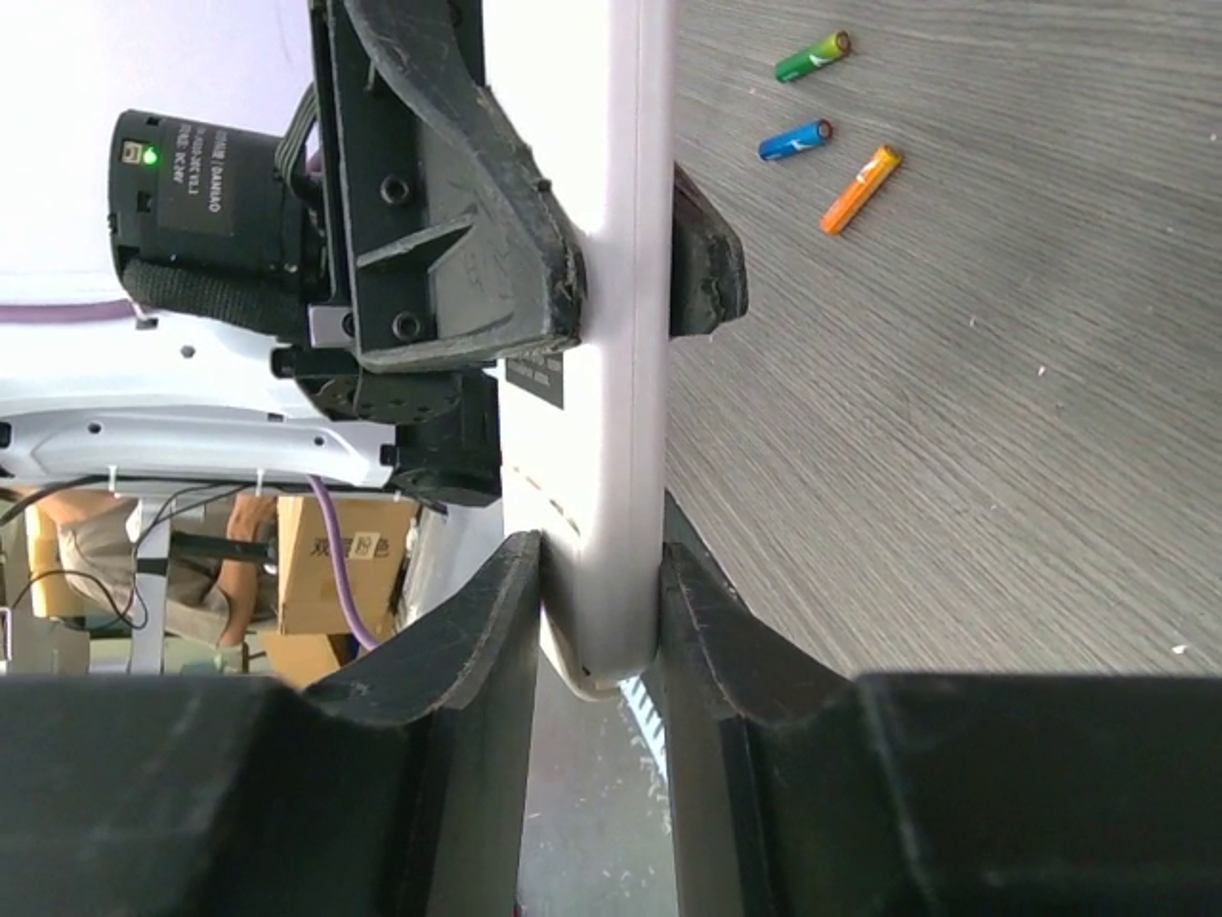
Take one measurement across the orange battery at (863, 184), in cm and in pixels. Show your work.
Real size ≈ 4.3 cm
Endpoints: (824, 230), (894, 150)
Apparent size = √((894 − 824)² + (230 − 150)²) = 106 px
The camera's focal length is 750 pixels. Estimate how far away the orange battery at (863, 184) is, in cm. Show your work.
Distance = focal length × real size ÷ apparent size = 750 × 4.3 ÷ 106 = 30.4 cm
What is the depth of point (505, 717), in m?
0.089
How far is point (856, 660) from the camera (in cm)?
31.5
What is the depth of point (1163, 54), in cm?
22.4
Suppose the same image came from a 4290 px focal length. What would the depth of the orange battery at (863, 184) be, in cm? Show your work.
Distance = focal length × real size ÷ apparent size = 4290 × 4.3 ÷ 106 = 174.0 cm
